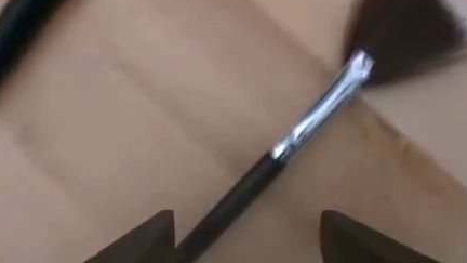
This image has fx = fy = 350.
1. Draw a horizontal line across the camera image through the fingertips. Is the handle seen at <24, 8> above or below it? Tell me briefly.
The handle seen at <24, 8> appears above the fingertips in the camera image.
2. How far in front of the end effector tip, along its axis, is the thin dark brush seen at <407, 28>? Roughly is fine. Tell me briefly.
Around 20 millimeters to go.
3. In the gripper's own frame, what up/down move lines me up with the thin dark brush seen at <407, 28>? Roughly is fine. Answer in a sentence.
Move 57 millimeters up.
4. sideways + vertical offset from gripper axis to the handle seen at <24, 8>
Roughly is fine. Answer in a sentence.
Shift 78 millimeters left and 64 millimeters up.
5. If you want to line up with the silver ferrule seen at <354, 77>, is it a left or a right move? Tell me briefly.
Right, that's it.
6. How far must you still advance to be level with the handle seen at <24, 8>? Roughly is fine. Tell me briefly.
37 millimeters along the approach axis.
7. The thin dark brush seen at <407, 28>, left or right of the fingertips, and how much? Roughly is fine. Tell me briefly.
Just about 48 millimeters right.
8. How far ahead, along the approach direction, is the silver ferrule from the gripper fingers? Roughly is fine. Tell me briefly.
About 15 millimeters, forward only.
